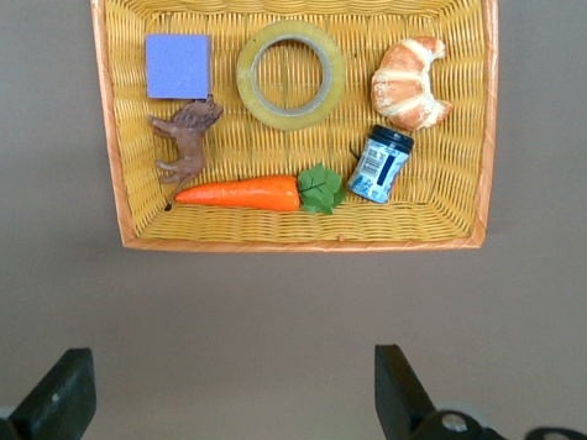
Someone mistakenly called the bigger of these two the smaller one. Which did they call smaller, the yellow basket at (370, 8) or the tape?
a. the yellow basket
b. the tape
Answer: a. the yellow basket
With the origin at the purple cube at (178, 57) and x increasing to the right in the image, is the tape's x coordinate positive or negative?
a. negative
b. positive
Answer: b. positive
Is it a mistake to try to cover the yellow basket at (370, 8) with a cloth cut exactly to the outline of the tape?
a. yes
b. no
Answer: a. yes
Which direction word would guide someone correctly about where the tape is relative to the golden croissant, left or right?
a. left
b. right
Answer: a. left
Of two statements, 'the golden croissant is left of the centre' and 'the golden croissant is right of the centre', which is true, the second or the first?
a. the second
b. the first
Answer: a. the second
